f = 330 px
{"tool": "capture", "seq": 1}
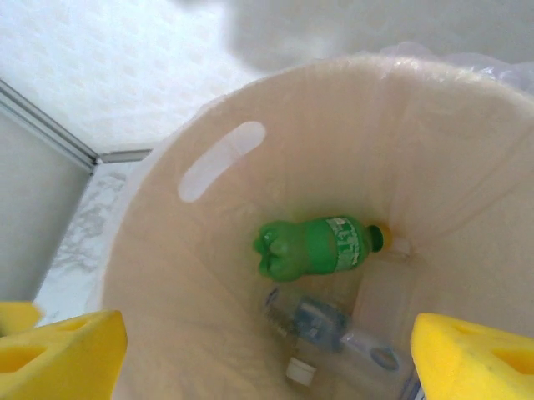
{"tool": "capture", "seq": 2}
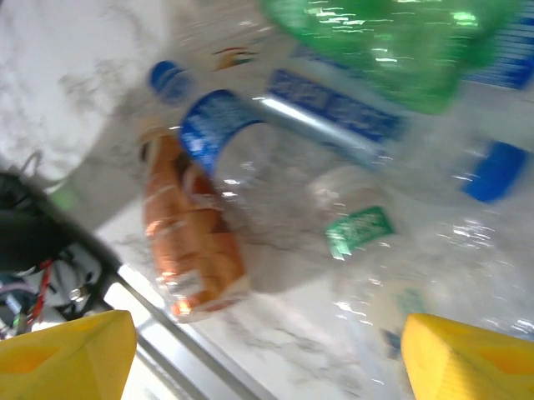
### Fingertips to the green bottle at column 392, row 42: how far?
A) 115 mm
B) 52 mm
A) 115 mm

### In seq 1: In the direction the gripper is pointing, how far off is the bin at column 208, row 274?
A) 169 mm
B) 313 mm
A) 169 mm

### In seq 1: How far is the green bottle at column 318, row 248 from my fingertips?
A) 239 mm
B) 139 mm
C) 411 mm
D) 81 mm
A) 239 mm

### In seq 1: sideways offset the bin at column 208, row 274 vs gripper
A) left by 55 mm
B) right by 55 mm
A) left by 55 mm

